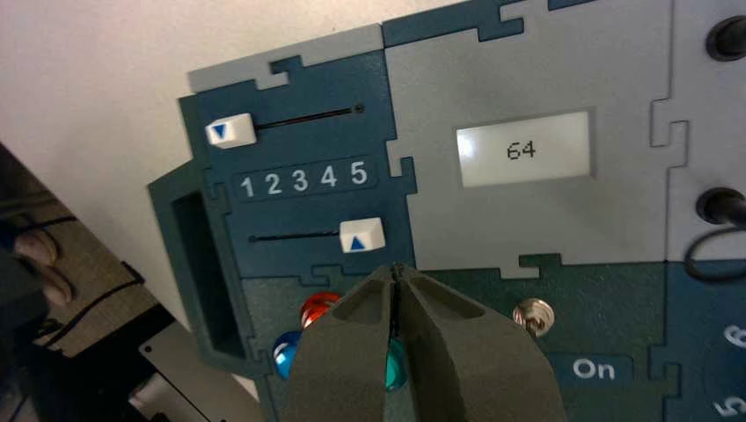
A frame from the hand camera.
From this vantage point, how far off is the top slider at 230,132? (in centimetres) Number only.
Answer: 16.6
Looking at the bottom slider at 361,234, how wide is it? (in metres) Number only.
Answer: 0.019
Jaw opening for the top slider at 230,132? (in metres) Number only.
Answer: 0.014
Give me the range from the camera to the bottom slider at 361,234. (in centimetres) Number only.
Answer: 16.3
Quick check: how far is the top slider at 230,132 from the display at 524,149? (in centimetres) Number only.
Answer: 12.6
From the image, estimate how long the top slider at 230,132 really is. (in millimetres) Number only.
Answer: 20
